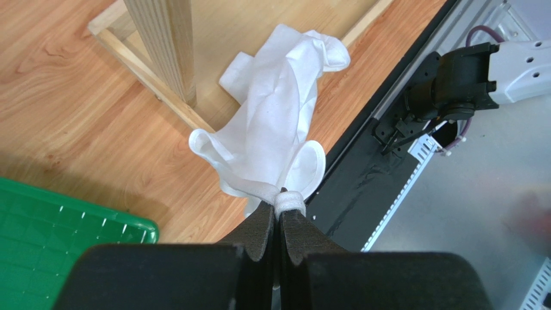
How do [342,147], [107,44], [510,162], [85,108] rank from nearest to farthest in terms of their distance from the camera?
[107,44] < [85,108] < [342,147] < [510,162]

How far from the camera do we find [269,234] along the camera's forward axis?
8.6 centimetres

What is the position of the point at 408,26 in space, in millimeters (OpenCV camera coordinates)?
(230, -232, 492)

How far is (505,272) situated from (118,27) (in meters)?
0.75

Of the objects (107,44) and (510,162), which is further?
(510,162)

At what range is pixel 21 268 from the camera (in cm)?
33.2

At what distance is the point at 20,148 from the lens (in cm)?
33.7

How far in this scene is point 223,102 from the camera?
15.68 inches

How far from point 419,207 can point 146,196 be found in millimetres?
432

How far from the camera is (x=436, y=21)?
517 mm

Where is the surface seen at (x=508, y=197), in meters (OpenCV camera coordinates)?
(0.441, 0.076, 0.531)

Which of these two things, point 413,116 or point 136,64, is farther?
point 413,116

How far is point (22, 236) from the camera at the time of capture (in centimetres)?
33.3

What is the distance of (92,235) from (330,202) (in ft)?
1.08

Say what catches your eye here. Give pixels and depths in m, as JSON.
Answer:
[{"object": "table", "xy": [58, 129], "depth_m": 0.349}, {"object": "wooden rack", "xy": [165, 45], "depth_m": 0.184}]

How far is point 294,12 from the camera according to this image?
0.43 m

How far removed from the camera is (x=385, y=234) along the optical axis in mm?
459

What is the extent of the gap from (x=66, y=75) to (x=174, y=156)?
0.550ft
